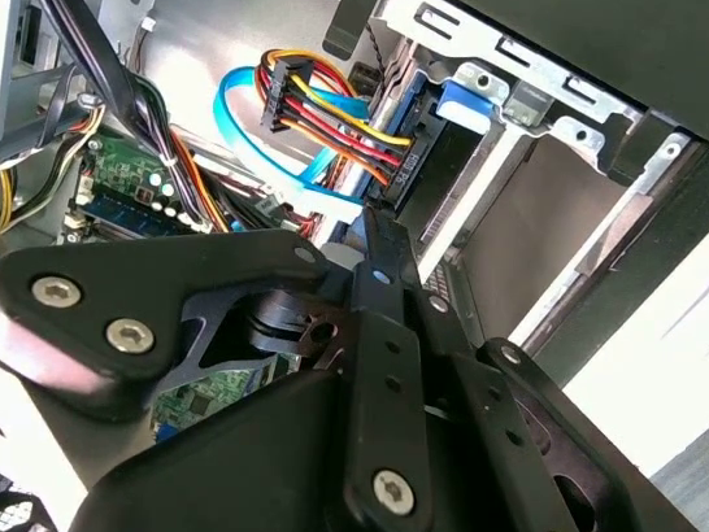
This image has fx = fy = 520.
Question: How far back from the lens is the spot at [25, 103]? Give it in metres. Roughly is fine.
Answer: 0.24 metres or so.

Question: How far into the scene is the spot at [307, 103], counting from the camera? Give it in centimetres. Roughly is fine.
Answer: 17 centimetres from the camera.

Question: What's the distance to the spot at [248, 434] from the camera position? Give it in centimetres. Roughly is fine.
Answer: Depth: 7 centimetres.

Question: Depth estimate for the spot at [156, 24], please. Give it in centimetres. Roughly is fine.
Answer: I'd say 30 centimetres.

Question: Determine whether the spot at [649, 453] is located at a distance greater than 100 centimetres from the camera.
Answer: no

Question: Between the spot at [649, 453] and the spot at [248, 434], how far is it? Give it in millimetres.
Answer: 474 millimetres or so.

